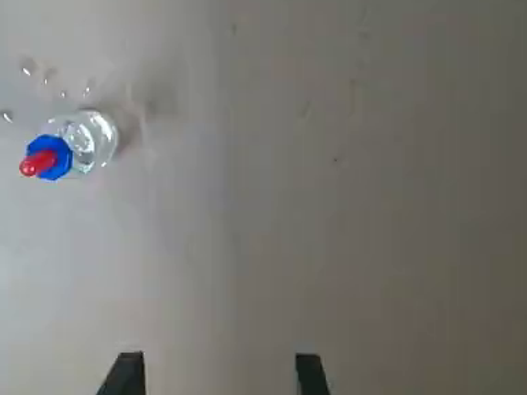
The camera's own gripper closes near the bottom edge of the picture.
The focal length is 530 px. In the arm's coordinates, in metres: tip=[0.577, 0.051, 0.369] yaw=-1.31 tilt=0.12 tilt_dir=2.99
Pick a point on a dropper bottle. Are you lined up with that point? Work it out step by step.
Dropper bottle: pixel (71, 148)
Where the gripper would land: (261, 162)
Offset right in the image: about -0.148 m
Offset up in the image: about 0.028 m
Image right, in the arm's axes = (cos(yaw), sin(yaw)) = (cos(-1.31), sin(-1.31)) = (0.258, -0.966)
Image up, in the arm's axes = (-sin(yaw), cos(yaw)) = (0.966, 0.258)
Move = offset right * image right + offset up * image up = -0.148 * (0.258, -0.966) + 0.028 * (0.966, 0.258) = (-0.011, 0.150) m
Target = tip + move = (0.577, 0.051) + (-0.011, 0.150) = (0.566, 0.201) m
Distance to move = sqrt((-0.011)^2 + 0.150^2) = 0.150 m
Lined up (within 0.02 m)? 0.150 >= 0.02, so no
